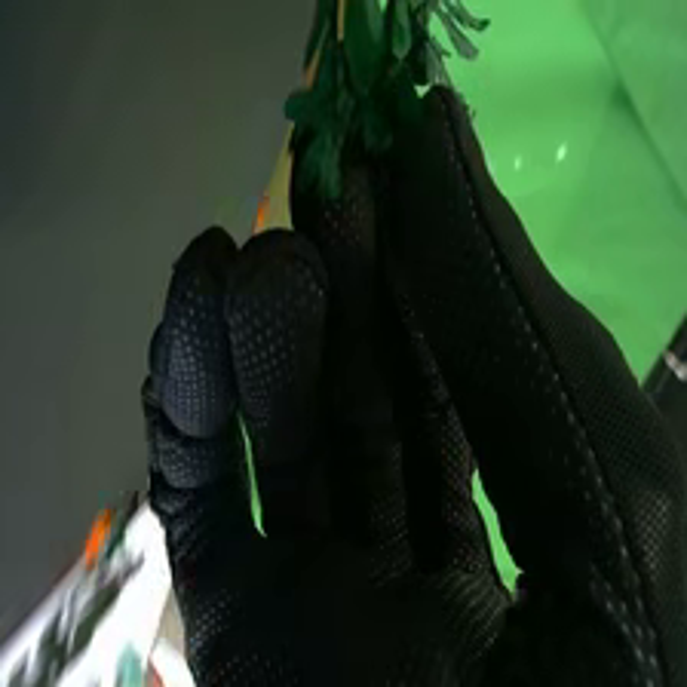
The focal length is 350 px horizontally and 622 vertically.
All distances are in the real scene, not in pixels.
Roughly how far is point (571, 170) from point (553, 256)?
0.505 ft

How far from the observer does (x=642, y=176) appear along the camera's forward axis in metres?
1.036

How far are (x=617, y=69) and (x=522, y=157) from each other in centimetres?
30.3

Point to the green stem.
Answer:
(360, 78)

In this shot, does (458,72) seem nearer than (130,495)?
No

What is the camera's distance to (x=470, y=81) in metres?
1.036

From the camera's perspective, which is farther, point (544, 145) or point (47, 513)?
point (544, 145)

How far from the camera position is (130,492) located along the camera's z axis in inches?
9.67

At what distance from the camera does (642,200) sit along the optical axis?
3.411 ft

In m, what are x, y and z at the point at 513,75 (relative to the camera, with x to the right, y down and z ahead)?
(0.501, -0.449, 1.033)

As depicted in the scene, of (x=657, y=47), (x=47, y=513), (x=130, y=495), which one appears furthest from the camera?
(x=657, y=47)

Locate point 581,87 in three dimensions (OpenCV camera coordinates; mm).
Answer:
(700, -427, 1025)

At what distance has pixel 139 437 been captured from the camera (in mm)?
234

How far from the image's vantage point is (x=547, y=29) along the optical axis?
101.8cm

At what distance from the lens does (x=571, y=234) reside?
1.051 meters

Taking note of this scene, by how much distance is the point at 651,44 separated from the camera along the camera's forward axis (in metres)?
1.004

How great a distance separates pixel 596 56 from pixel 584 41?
0.045 meters

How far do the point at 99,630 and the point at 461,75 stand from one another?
109.9 cm
